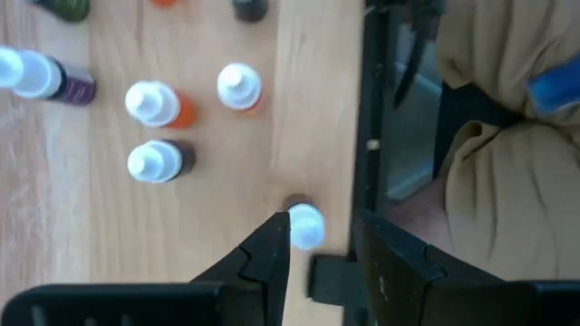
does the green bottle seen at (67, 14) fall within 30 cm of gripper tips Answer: yep
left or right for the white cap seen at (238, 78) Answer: left
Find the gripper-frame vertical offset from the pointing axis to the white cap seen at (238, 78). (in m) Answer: up: 0.049 m
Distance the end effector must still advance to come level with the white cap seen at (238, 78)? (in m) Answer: roughly 0.013 m
